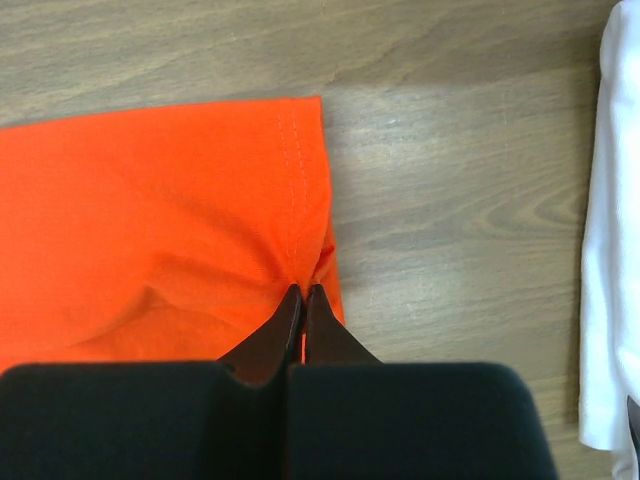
Q: depth from camera for the point at (x=616, y=365)
A: 36.1 cm
B: 9.0 cm
C: 72.0 cm
D: 18.0 cm
A: D
Q: How far away from the viewer does the point at (x=222, y=286) sit?
A: 17.2 cm
B: 24.4 cm
A: A
Q: Depth of the point at (x=166, y=297) from the viewer?
A: 17.4 cm
B: 38.0 cm
C: 181.5 cm
D: 83.0 cm
A: A
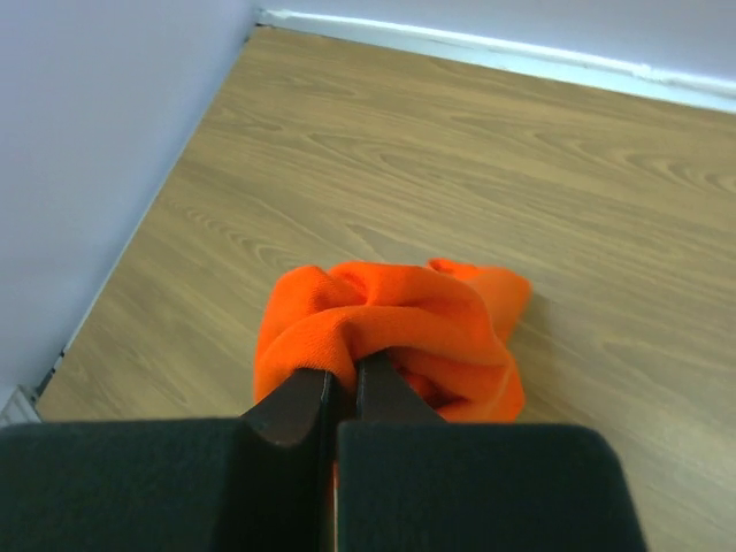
Q: depth from camera for the point at (x=572, y=247)
A: 26.4 cm
B: 41.6 cm
A: B
Q: How far away from the viewer does the point at (x=186, y=125) sit?
A: 43.6 cm
B: 75.8 cm
A: B
Q: Depth of the point at (x=276, y=90) from the viewer?
A: 107.0 cm
B: 66.1 cm
A: B
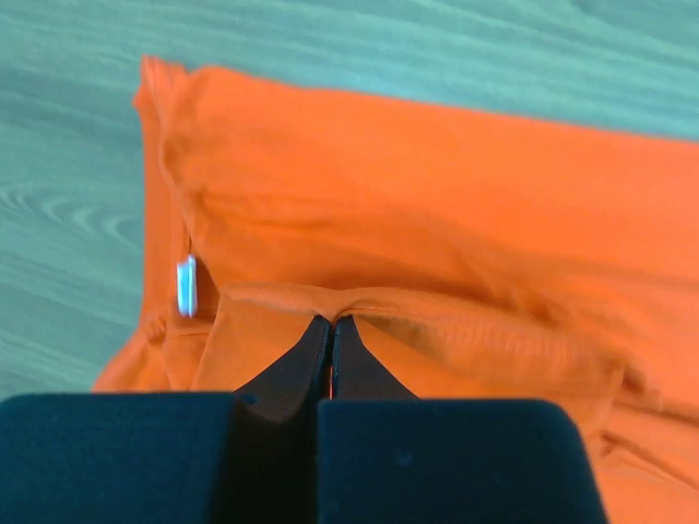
Q: depth from camera for the point at (x=14, y=356)
A: 16.5 cm
B: 27.9 cm
C: 47.2 cm
D: 79.9 cm
A: B
Q: How far away from the viewer does the point at (x=240, y=246) sit?
A: 15.9 cm
B: 23.6 cm
A: B
Q: Depth of the point at (x=390, y=117) from the viewer?
A: 21.9 cm
B: 34.2 cm
C: 53.4 cm
A: A
